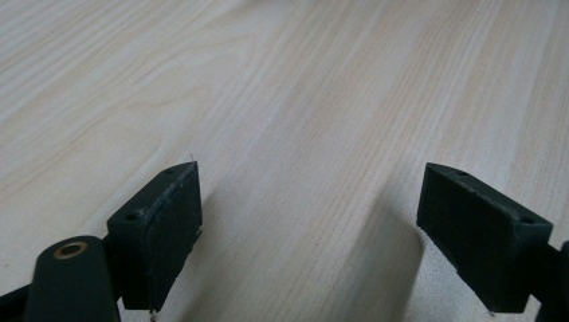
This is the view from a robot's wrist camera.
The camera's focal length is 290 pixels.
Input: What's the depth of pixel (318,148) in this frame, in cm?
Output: I'd say 11.9 cm.
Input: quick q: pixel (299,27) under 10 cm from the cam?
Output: Nope
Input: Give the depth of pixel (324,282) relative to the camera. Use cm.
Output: Looks like 9.7 cm.
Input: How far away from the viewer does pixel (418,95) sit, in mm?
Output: I'd say 132 mm.
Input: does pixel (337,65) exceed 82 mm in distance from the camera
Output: Yep
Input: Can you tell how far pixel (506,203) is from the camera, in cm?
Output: Maybe 6.6 cm.
